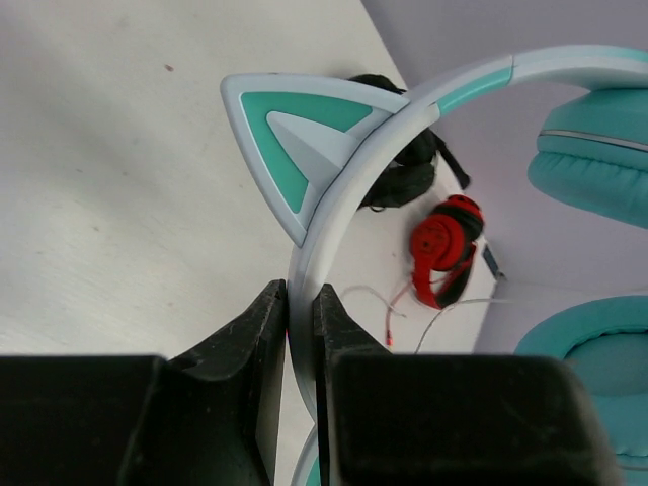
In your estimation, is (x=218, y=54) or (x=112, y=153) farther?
(x=218, y=54)

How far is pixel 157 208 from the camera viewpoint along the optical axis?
357 mm

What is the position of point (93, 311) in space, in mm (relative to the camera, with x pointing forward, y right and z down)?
(327, -185, 54)

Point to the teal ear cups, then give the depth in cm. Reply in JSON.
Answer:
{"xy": [597, 142], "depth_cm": 12.3}

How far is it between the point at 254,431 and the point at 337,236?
0.209 feet

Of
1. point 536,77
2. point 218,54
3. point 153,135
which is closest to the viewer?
point 536,77

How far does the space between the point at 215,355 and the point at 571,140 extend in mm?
129

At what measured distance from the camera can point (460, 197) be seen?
25.38 inches

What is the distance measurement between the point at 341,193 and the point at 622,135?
8.7 centimetres

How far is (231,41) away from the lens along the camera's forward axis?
39.5cm

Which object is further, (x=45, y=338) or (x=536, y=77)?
(x=45, y=338)

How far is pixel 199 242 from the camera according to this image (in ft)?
1.277

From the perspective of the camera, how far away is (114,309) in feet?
1.111

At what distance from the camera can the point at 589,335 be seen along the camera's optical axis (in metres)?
0.156

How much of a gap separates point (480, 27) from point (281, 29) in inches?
9.81

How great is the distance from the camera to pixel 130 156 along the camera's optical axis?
338mm

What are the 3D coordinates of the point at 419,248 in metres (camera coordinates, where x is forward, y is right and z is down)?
(0.612, 0.159, 0.003)

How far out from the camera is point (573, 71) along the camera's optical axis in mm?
115
